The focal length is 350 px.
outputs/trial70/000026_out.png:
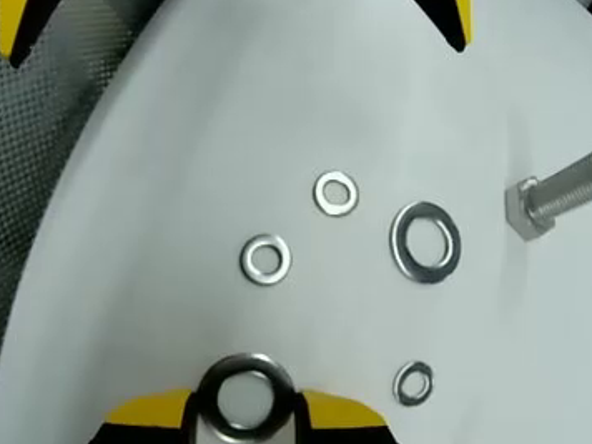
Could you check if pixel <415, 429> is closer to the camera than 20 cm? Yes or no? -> yes
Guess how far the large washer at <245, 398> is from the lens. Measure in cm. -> 11.8 cm
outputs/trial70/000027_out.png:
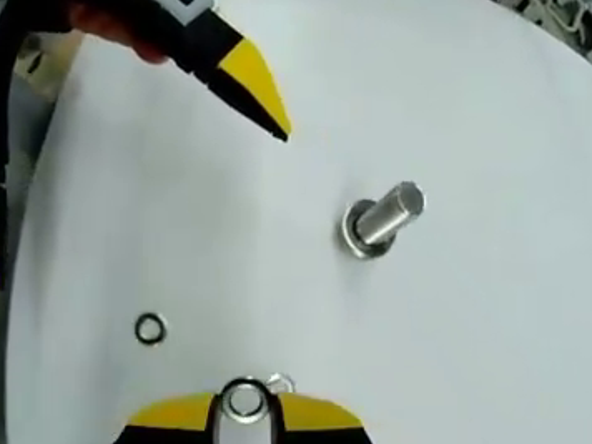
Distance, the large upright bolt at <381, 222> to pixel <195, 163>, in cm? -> 11.9 cm
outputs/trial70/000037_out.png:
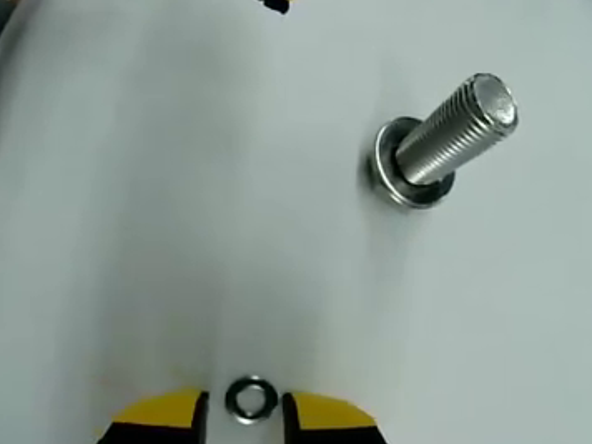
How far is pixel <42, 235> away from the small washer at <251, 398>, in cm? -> 10.5 cm
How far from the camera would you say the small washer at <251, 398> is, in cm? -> 11.7 cm
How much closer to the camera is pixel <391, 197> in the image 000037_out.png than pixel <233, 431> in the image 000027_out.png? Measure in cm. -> 4.2 cm
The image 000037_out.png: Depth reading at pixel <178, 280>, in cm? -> 12.1 cm
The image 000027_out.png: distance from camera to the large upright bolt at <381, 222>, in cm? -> 17.9 cm
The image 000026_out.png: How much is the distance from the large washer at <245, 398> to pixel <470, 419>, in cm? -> 10.4 cm
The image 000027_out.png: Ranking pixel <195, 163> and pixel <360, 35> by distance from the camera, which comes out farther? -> pixel <360, 35>
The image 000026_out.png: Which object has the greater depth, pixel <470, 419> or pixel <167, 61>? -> pixel <167, 61>
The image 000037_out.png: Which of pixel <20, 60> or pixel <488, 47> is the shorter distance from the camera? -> pixel <20, 60>
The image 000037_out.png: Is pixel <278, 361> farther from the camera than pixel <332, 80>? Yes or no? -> no
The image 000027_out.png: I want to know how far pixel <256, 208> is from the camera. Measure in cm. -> 21.4 cm
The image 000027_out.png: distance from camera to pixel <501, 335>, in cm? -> 22.6 cm
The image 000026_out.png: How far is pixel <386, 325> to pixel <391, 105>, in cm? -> 10.2 cm
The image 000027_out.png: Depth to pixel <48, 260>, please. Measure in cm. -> 17.6 cm
